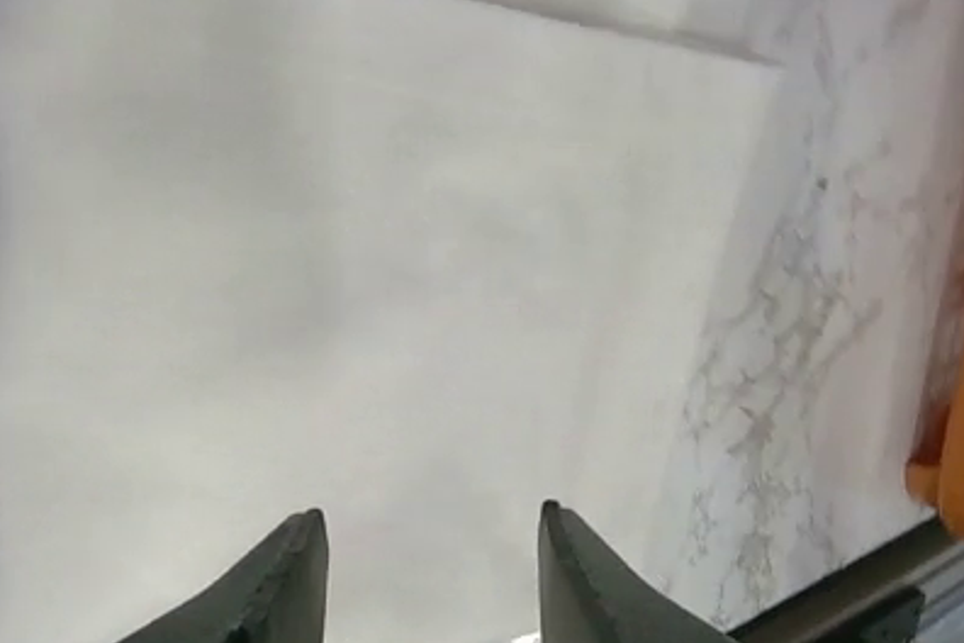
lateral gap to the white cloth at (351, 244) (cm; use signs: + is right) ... -2.2
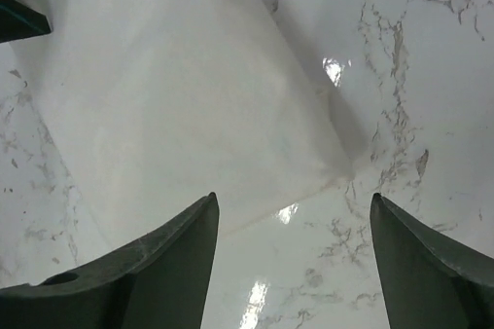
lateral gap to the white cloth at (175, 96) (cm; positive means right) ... -7.4
